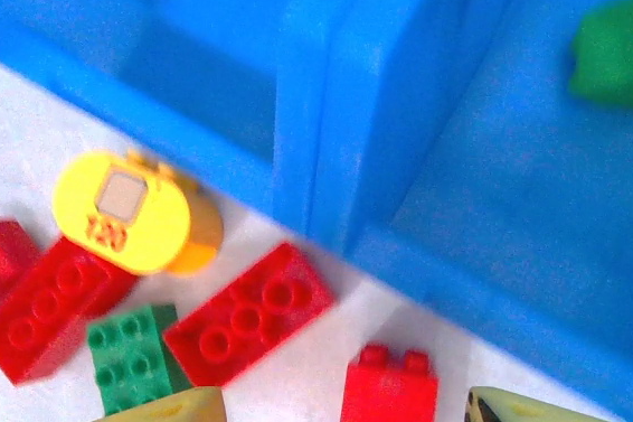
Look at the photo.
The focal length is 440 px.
Input: The blue tray at 321,121 is where the longer red brick at 248,329 needs to go. Does it have to move closer to the camera or farther from the camera?
Output: closer
Input: State whether the longer red brick at 248,329 appears to the left or right of the gripper in the photo.
Output: left
Input: vertically in the picture, does the longer red brick at 248,329 go down or up to reach the blue tray at 321,121?
Output: up
